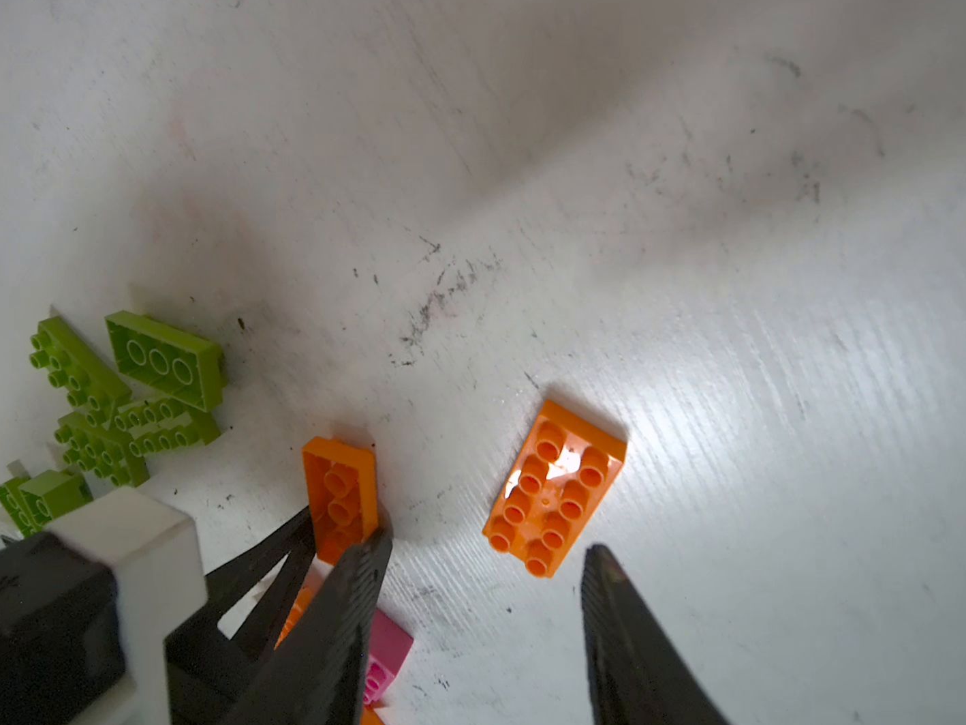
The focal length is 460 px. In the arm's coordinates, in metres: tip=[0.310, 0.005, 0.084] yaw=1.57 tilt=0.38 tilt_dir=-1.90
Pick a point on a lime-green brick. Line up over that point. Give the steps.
Lime-green brick: at (164, 357)
Where the gripper would land: (555, 400)
Offset right in the picture ≈ -0.186 m
Offset up in the picture ≈ -0.012 m (measured in the arm's xy plane; from this camera angle, the point appears above the landing spot)
Picture right, in the arm's axes = (cos(yaw), sin(yaw)) = (cos(1.57), sin(1.57)) = (0.001, 1.000)
Picture up, in the arm's axes = (-sin(yaw), cos(yaw)) = (-1.000, 0.001)
Move = offset right × picture right + offset up × picture up = -0.186 × (0.001, 1.000) + (-0.012) × (-1.000, 0.001) = (0.012, -0.186) m
Goal = tip + move = (0.310, 0.005) + (0.012, -0.186) = (0.322, -0.181) m
Length of the move = √(0.012² + (-0.186)²) = 0.186 m
Lined up before the move (within 0.02 m)? 0.186 ≥ 0.02, so no
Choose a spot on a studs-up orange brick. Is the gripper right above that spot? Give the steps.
Studs-up orange brick: at (569, 465)
Where the gripper would land: (555, 400)
Offset right in the picture ≈ 0.007 m
Offset up in the picture ≈ -0.020 m
Picture right, in the arm's axes = (cos(yaw), sin(yaw)) = (cos(1.57), sin(1.57)) = (0.001, 1.000)
Picture up, in the arm's axes = (-sin(yaw), cos(yaw)) = (-1.000, 0.001)
Move = offset right × picture right + offset up × picture up = 0.007 × (0.001, 1.000) + (-0.020) × (-1.000, 0.001) = (0.020, 0.007) m
Goal = tip + move = (0.310, 0.005) + (0.020, 0.007) = (0.330, 0.012) m
Length of the move = √(0.020² + 0.007²) = 0.021 m
Lined up (within 0.02 m)? 0.021 ≥ 0.02, so no
